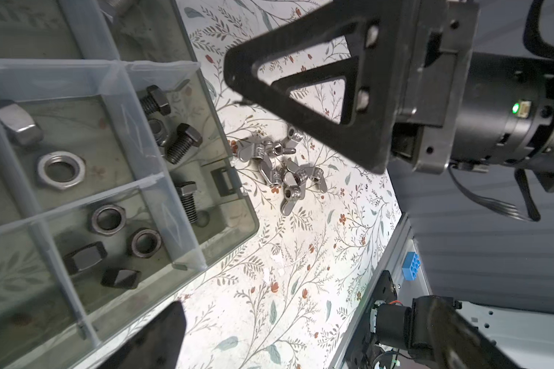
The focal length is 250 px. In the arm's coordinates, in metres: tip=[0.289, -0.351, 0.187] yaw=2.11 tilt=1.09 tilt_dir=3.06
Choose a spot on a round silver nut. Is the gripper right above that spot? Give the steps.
Round silver nut: pixel (64, 158)
Where the gripper would land: (162, 294)
Error right in the picture ≈ -0.071 m
Error up in the picture ≈ 0.083 m
Picture right, in the arm's axes = (cos(yaw), sin(yaw)) = (cos(2.11), sin(2.11)) = (-0.513, 0.858)
Picture up, in the arm's axes = (-sin(yaw), cos(yaw)) = (-0.858, -0.513)
Move = error right × picture right + error up × picture up = -0.071 × (-0.513, 0.858) + 0.083 × (-0.858, -0.513) = (-0.035, -0.103) m
New position = tip + move = (0.289, -0.351) + (-0.035, -0.103) = (0.254, -0.454) m
Length of the move = √((-0.035)² + (-0.103)²) = 0.109 m
Lined up (within 0.02 m)? 0.109 ≥ 0.02, so no
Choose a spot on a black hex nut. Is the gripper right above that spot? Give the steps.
Black hex nut: pixel (117, 278)
Where the gripper would land: (162, 294)
Error right in the picture ≈ -0.027 m
Error up in the picture ≈ 0.011 m
Picture right, in the arm's axes = (cos(yaw), sin(yaw)) = (cos(2.11), sin(2.11)) = (-0.513, 0.858)
Picture up, in the arm's axes = (-sin(yaw), cos(yaw)) = (-0.858, -0.513)
Move = error right × picture right + error up × picture up = -0.027 × (-0.513, 0.858) + 0.011 × (-0.858, -0.513) = (0.004, -0.029) m
New position = tip + move = (0.289, -0.351) + (0.004, -0.029) = (0.293, -0.380) m
Length of the move = √(0.004² + (-0.029)²) = 0.029 m
Lined up (within 0.02 m)? 0.029 ≥ 0.02, so no
